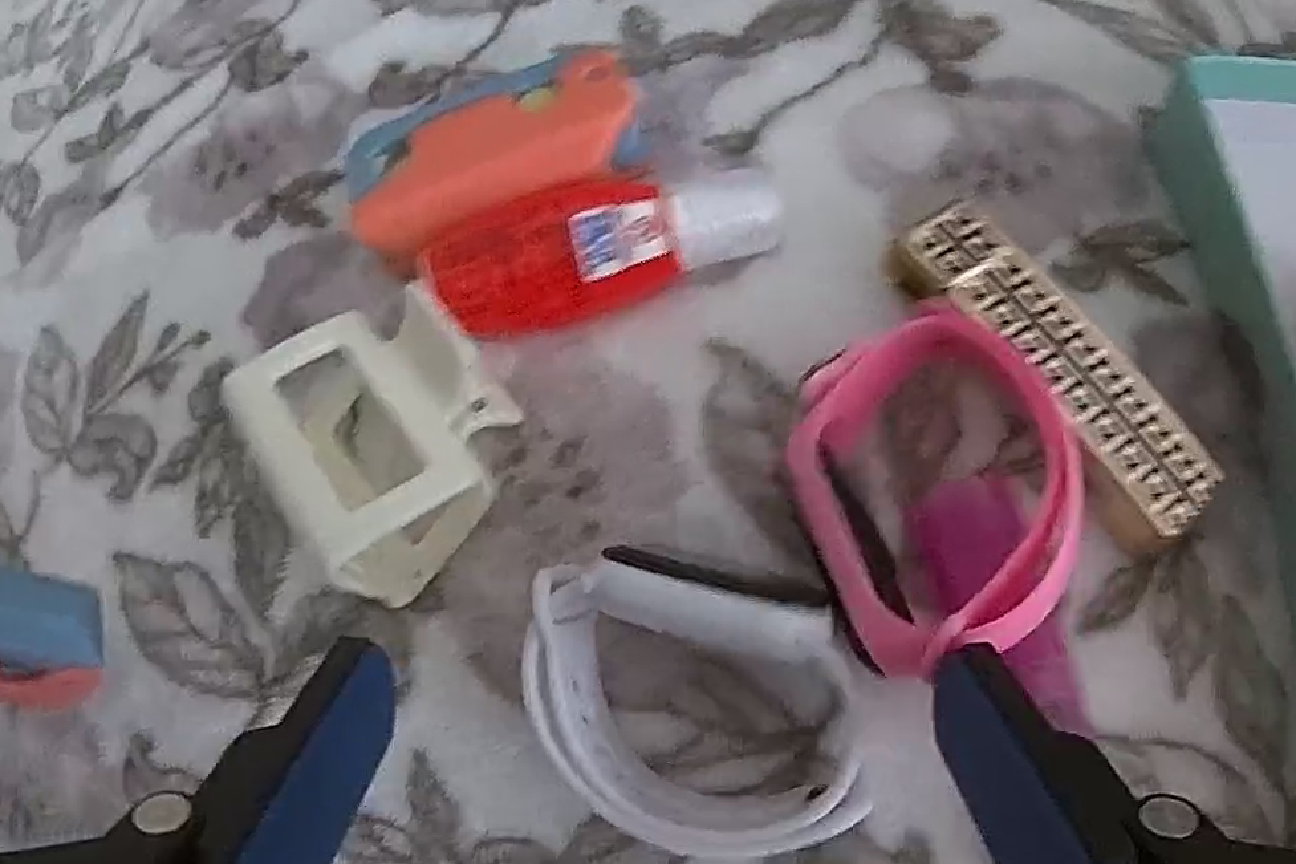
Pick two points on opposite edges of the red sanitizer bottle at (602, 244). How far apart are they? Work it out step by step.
True span ~ 2.8 cm
Edges: (582, 182), (623, 306)
Span in the image = sqrt((623 - 582)**2 + (306 - 182)**2) = 131 px
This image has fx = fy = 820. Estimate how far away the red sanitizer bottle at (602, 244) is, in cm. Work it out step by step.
Distance from the camera = focal length * true span / span in the image = 820 * 2.8 / 131 = 17.5 cm
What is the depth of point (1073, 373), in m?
0.139
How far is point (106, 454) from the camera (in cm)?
18.4
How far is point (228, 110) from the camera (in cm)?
22.6
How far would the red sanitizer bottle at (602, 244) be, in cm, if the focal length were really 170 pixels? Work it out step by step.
Distance from the camera = focal length * true span / span in the image = 170 * 2.8 / 131 = 3.6 cm
